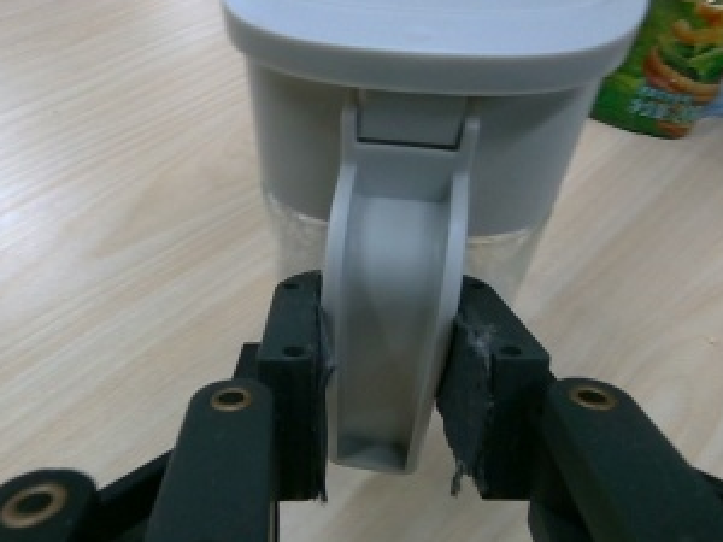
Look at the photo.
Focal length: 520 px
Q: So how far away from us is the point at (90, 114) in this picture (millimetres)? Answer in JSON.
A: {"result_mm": 254}
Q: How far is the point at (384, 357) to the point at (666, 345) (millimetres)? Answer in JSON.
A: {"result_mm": 133}
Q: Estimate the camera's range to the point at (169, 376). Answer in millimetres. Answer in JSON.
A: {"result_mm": 165}
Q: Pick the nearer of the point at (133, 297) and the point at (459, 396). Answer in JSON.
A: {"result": "point at (459, 396)"}
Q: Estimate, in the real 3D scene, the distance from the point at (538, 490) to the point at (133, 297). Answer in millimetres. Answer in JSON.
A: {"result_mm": 155}
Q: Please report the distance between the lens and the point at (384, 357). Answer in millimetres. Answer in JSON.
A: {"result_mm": 89}
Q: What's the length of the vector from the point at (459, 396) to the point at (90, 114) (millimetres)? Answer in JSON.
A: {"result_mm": 247}
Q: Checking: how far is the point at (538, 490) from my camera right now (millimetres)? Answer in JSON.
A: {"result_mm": 75}
